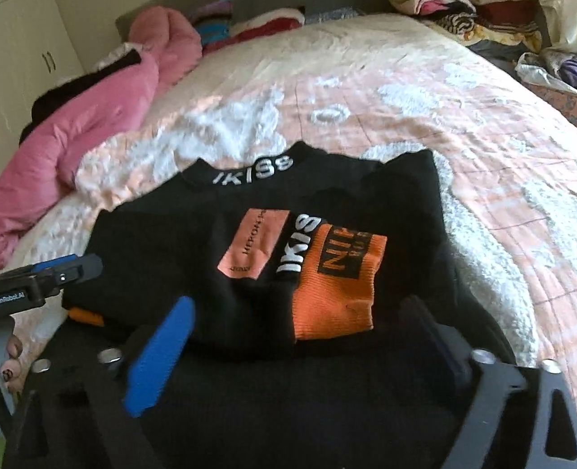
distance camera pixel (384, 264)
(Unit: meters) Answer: About 0.180 meters.
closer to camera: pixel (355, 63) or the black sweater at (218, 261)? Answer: The black sweater at (218, 261).
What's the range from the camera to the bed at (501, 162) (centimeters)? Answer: About 22.7 centimeters.
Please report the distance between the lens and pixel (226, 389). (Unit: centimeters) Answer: About 14.9 centimeters.
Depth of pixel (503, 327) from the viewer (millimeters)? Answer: About 129 millimeters.
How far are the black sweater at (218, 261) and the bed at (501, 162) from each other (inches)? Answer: About 11.9 inches.
